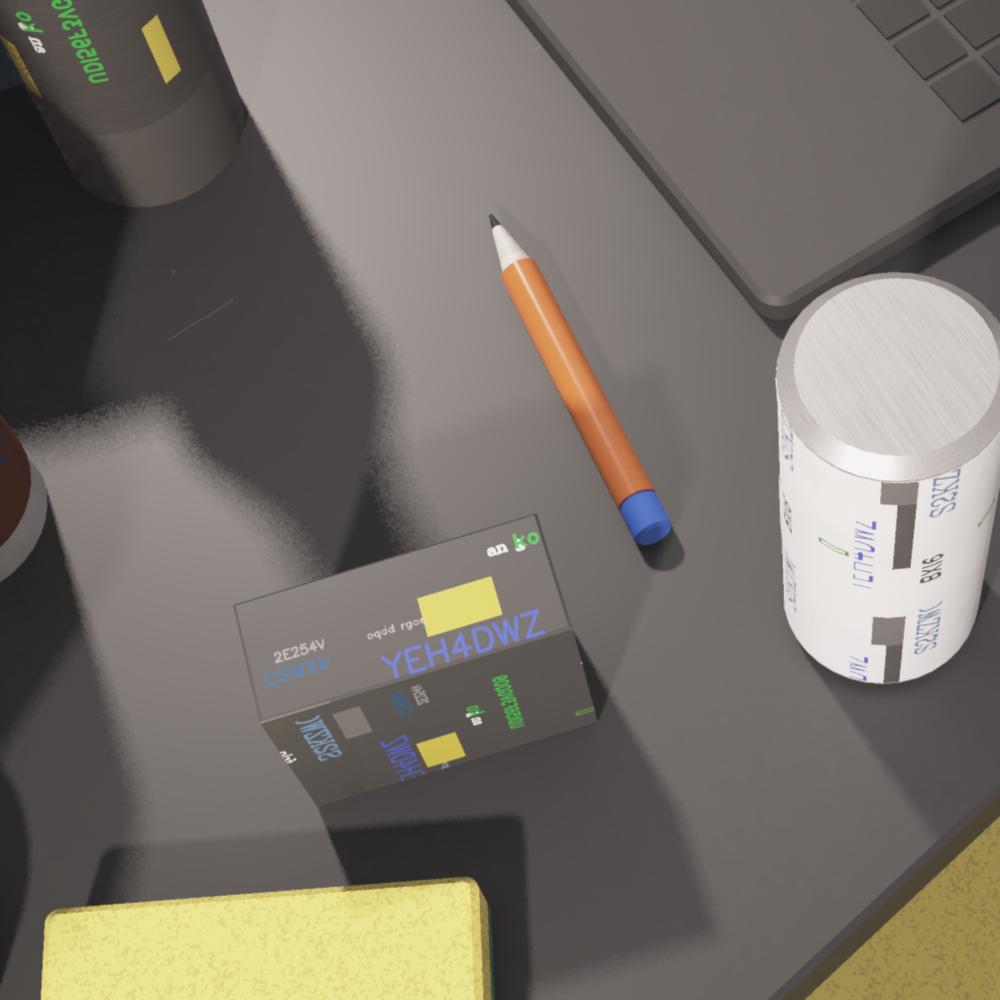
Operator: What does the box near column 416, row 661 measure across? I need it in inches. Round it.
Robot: That'd be about 3in.
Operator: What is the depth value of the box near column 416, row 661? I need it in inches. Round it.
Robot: Its depth is about 21in.
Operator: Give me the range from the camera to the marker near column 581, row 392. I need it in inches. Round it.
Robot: Around 25in.
